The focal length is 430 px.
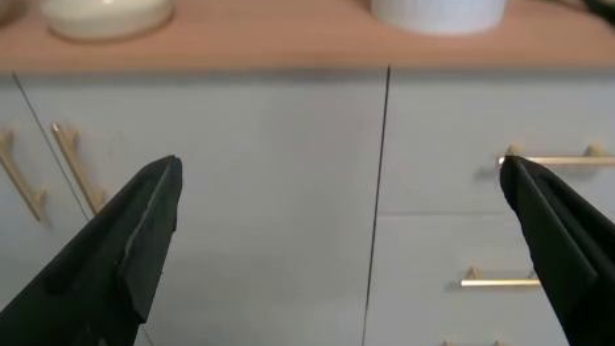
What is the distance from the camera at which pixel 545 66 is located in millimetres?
409

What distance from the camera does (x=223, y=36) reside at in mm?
428

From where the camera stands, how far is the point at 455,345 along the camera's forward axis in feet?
2.524

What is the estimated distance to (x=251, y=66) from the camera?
1.322 feet

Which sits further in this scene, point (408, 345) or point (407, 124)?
point (408, 345)

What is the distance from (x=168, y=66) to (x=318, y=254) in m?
0.329

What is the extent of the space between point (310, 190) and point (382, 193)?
0.088 metres

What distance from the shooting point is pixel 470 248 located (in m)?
0.598

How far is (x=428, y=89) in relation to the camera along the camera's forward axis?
1.428 ft

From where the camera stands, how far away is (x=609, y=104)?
0.446 meters

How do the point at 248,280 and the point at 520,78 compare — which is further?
the point at 248,280

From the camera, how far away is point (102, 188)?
54.2 centimetres

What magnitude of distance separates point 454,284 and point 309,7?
450 millimetres

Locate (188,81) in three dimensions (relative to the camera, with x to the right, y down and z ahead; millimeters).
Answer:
(-120, -92, 436)

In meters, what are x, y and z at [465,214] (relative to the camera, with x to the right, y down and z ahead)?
(0.204, 0.054, 0.553)

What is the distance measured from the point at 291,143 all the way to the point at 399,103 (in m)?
0.126

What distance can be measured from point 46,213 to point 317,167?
1.229 feet

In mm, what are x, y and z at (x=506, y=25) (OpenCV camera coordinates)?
(204, -151, 439)

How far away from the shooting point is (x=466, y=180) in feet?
1.693

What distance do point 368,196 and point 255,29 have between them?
0.774 ft

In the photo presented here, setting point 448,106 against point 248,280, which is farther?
point 248,280
